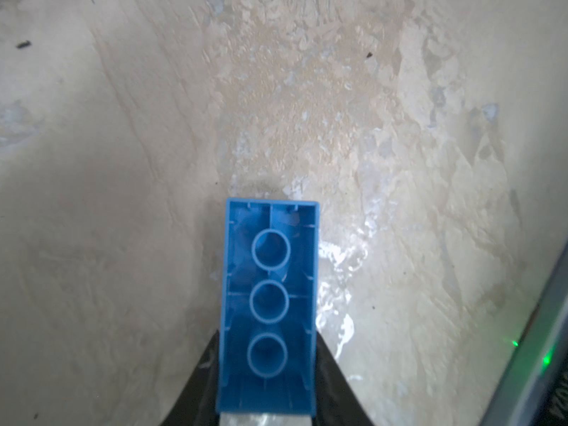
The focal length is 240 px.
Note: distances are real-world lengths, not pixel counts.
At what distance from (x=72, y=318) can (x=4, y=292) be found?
0.030 m

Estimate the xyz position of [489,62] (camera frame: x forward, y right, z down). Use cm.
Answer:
(13.3, 10.7, -7.4)

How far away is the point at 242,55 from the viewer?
112 mm

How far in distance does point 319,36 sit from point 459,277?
0.424 feet

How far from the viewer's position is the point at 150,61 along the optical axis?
10.5cm

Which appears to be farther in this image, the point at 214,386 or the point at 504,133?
the point at 504,133

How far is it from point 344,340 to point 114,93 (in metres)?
0.149

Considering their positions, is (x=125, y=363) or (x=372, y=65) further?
(x=372, y=65)

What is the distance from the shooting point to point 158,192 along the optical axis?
103 millimetres

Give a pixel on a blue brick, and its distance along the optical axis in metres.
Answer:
[269,280], 0.079 metres

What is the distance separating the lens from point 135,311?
9.9 cm

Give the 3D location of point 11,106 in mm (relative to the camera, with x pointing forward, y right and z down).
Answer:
(95, -122, -45)

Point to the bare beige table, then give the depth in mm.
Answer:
[84,221], 97 mm

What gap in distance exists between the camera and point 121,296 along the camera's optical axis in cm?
9.8

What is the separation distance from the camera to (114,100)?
0.102 meters

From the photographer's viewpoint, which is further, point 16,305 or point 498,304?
point 498,304

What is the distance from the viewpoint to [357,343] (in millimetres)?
113

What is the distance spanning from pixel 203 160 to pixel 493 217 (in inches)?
5.66

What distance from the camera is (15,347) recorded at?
91 mm
